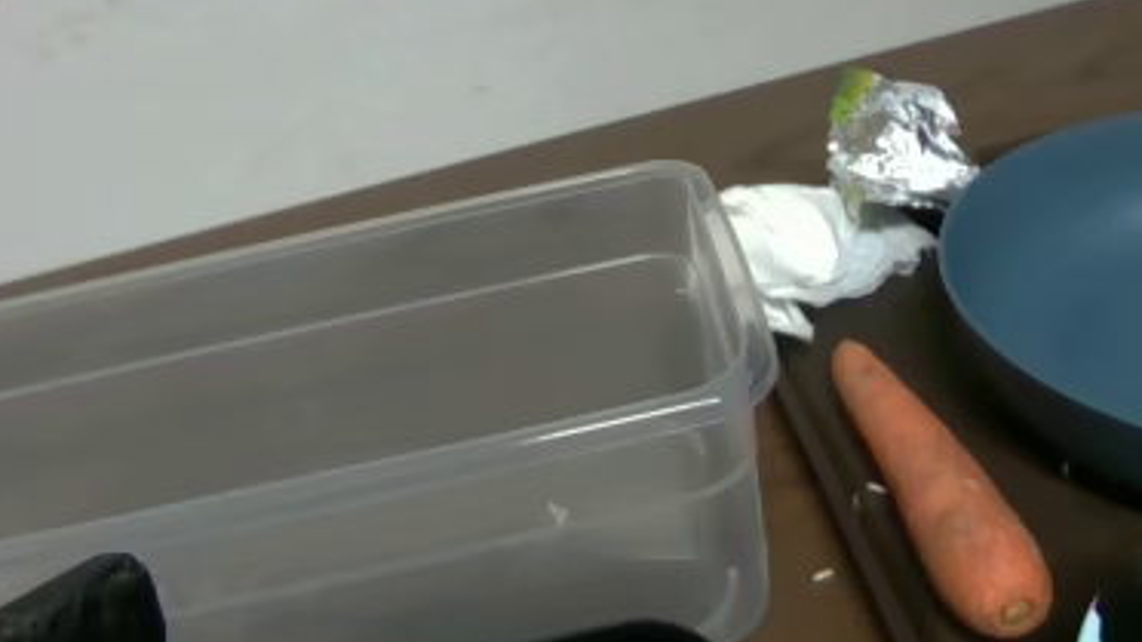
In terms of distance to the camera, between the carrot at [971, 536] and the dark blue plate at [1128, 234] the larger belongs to the dark blue plate.
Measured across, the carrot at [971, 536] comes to 26 mm.
